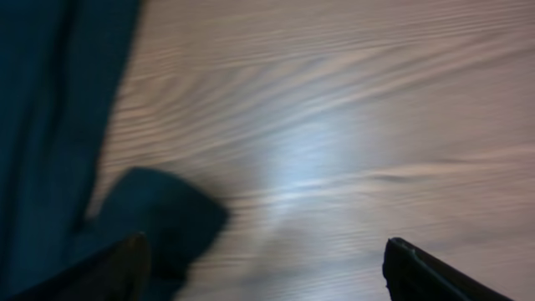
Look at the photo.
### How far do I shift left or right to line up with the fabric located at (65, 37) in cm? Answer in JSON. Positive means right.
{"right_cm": -18.8}

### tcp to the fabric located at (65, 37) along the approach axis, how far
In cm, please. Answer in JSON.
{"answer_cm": 19.9}

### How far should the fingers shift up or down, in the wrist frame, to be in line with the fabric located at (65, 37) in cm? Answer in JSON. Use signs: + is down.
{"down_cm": -5.8}

